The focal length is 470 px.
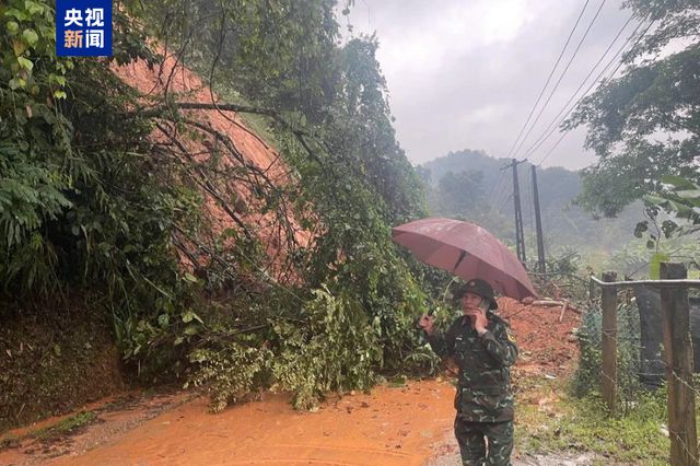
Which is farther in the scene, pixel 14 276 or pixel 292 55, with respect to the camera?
pixel 292 55

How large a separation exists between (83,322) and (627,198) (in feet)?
57.5

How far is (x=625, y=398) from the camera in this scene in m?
4.68

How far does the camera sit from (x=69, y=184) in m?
4.02

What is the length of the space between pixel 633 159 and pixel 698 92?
9.11 ft

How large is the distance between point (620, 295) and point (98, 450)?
324 inches

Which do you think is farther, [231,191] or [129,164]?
[231,191]

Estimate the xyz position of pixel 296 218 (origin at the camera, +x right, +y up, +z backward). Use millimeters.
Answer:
(-734, 204, -6520)

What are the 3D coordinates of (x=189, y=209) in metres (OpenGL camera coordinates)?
(-2.07, 0.30, -6.09)

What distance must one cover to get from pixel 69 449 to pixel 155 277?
2021mm

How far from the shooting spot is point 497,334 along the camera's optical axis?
2.76 meters

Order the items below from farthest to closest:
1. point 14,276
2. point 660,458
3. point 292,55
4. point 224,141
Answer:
point 224,141
point 292,55
point 14,276
point 660,458

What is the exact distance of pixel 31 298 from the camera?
5.00m

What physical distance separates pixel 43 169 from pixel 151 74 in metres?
8.90

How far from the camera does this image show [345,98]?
24.7 ft

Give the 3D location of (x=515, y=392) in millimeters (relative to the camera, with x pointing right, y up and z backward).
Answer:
(1988, -1910, -5656)

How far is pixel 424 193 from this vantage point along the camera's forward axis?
13133 millimetres

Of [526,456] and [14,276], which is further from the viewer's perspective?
[14,276]

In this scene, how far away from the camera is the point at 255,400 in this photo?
17.2 ft

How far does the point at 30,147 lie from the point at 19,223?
2.38ft

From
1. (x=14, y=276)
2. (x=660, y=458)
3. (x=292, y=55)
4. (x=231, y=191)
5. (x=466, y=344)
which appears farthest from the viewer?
(x=231, y=191)

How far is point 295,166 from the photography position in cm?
630

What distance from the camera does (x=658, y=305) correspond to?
17.4 feet
